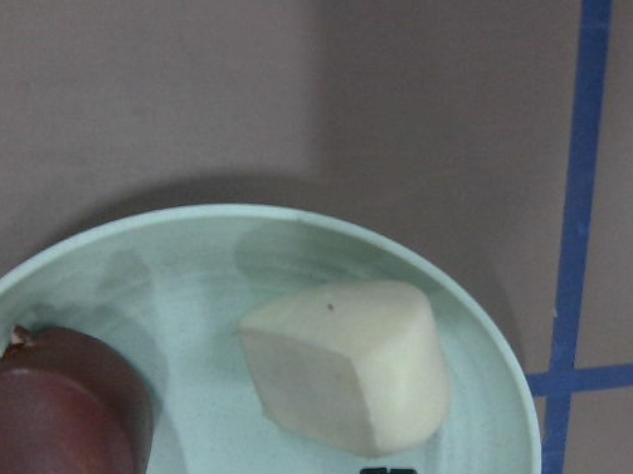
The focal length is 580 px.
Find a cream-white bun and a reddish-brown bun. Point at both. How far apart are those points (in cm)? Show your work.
Cream-white bun: pixel (344, 370), depth ≈ 15.6 cm
Reddish-brown bun: pixel (56, 459), depth ≈ 15.2 cm
Difference in the image plane ≈ 7.9 cm
Depth difference = 15.6 − 15.2 = 0.4 cm
Total distance = √(difference in the image plane² + depth difference²) = √(7.9² + 0.4²) = 7.9 cm
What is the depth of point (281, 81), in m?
0.169
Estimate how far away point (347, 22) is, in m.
0.166
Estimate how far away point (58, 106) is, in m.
0.162
